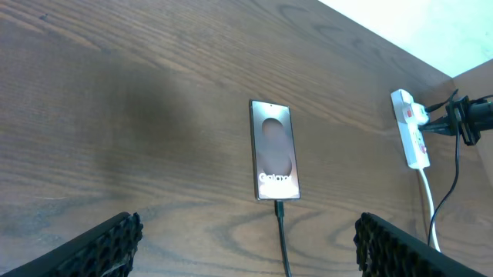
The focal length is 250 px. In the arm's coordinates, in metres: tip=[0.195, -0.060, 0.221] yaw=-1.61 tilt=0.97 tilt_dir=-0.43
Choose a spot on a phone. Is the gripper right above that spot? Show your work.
Phone: pixel (271, 128)
Where the gripper would land: (147, 239)
Error right in the picture ≈ 0.163 m
Error up in the picture ≈ 0.175 m
Picture right, in the arm's axes = (cos(yaw), sin(yaw)) = (cos(-1.61), sin(-1.61)) = (-0.039, -0.999)
Picture up, in the arm's axes = (-sin(yaw), cos(yaw)) = (0.999, -0.039)
Move = error right × picture right + error up × picture up = 0.163 × (-0.039, -0.999) + 0.175 × (0.999, -0.039) = (0.168, -0.170) m
New position = tip + move = (0.195, -0.060) + (0.168, -0.170) = (0.363, -0.230) m
Length of the move = √(0.168² + (-0.170)²) = 0.239 m
Lined up (within 0.02 m)? 0.239 ≥ 0.02, so no
